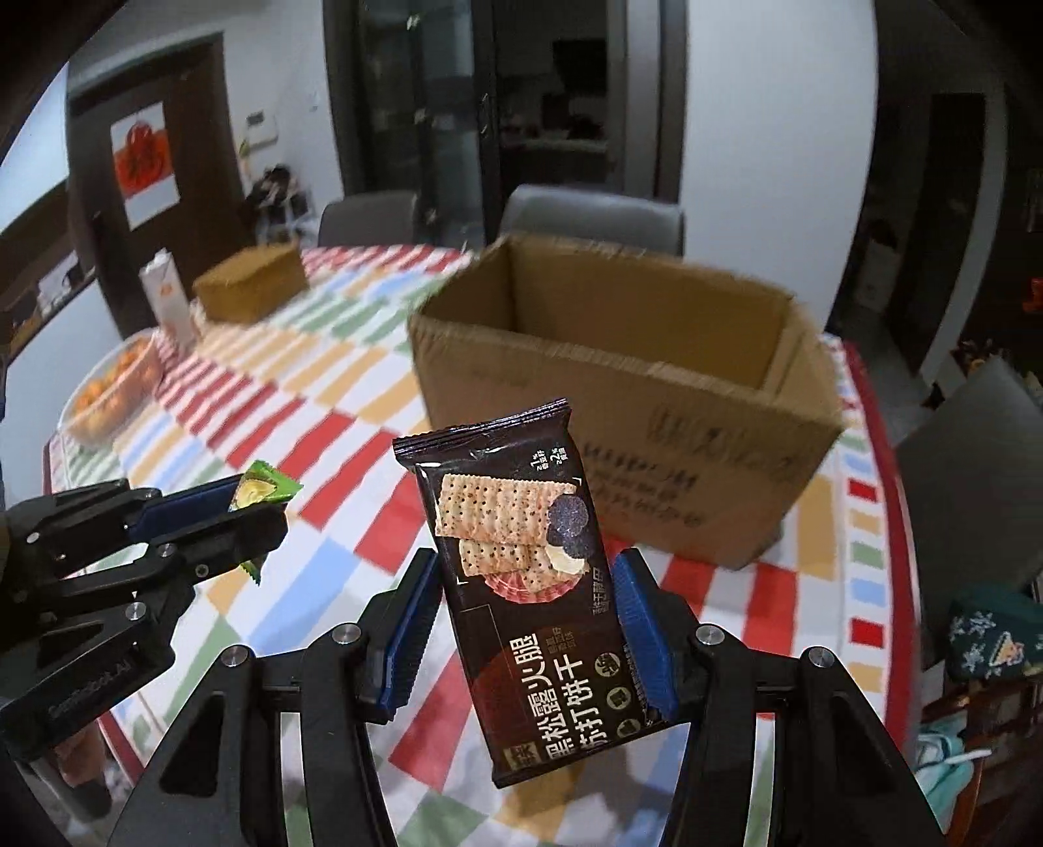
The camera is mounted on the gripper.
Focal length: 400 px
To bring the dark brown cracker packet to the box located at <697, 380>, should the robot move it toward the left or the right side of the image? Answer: right
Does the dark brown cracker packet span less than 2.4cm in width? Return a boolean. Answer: false
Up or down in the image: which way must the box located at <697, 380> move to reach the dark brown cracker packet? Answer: down
